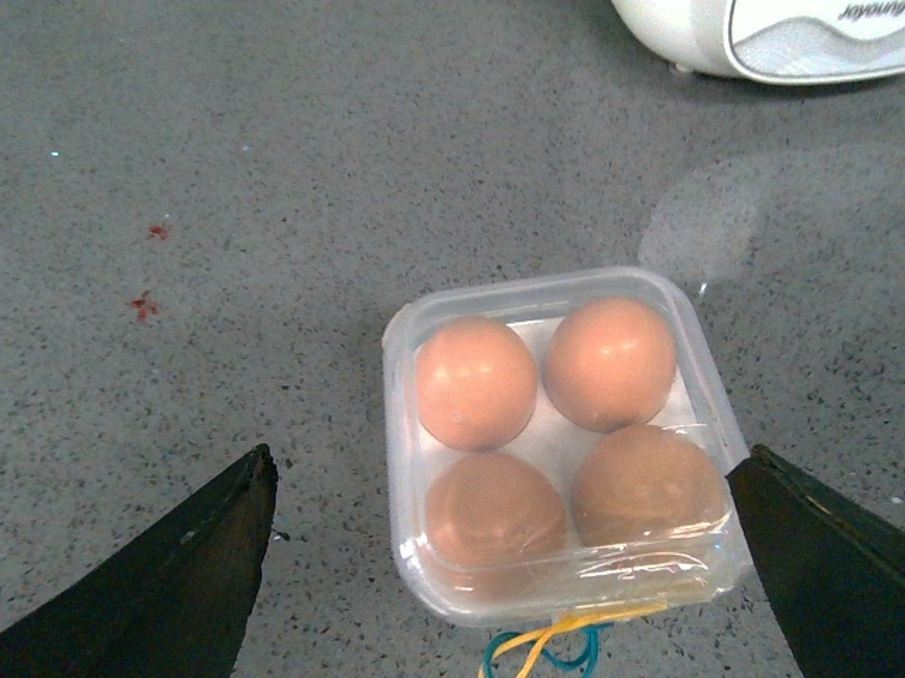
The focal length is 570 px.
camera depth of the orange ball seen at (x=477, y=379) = 16.6 centimeters
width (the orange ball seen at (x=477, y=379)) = 3.6 centimeters
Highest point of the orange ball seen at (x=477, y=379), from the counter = 6.1 centimeters
